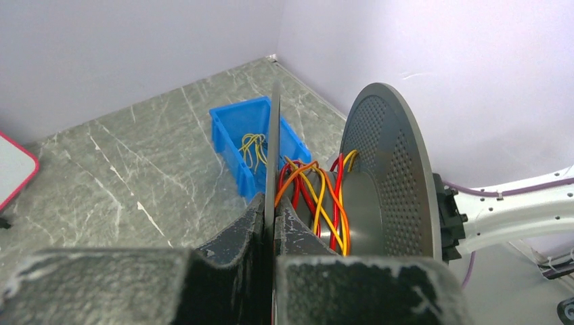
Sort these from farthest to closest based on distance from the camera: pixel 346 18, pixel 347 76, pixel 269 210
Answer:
pixel 347 76
pixel 346 18
pixel 269 210

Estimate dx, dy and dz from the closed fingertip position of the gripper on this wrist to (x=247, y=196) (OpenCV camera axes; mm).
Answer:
(-78, 52, 483)

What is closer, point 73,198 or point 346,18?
point 73,198

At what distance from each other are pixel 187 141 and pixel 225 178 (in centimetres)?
14.6

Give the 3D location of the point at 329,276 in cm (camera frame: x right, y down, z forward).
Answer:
(0.5, 1.3, 3.3)

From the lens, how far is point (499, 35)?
1.902 ft

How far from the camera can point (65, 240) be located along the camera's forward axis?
21.27 inches

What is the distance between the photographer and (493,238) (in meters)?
0.481

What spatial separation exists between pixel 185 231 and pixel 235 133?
0.908ft

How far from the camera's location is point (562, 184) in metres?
0.398

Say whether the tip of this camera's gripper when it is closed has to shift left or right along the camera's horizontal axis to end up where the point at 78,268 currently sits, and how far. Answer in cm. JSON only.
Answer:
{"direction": "left", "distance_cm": 1.8}

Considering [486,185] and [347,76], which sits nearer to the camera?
[486,185]

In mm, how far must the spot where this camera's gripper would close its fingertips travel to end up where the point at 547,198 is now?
448

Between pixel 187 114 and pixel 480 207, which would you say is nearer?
pixel 480 207

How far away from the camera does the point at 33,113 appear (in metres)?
0.620

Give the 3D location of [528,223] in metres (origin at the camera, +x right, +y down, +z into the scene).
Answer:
(0.375, 0.092, 0.447)

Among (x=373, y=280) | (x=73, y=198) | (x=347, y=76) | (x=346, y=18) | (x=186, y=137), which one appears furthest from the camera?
(x=347, y=76)

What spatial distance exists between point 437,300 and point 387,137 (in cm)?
14.0

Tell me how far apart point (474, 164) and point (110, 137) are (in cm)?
90.8

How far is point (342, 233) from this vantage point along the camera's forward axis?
152mm

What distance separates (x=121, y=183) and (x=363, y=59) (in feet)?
2.273

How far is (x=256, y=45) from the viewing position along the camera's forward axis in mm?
958

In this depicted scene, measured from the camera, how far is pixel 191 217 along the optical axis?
0.616 metres

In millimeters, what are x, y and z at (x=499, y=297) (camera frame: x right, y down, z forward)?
(470, 294, 637)

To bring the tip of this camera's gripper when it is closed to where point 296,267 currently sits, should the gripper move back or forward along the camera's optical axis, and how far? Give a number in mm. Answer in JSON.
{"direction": "back", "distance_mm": 116}

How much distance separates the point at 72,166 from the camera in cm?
63.4

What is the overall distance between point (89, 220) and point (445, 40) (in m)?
0.848
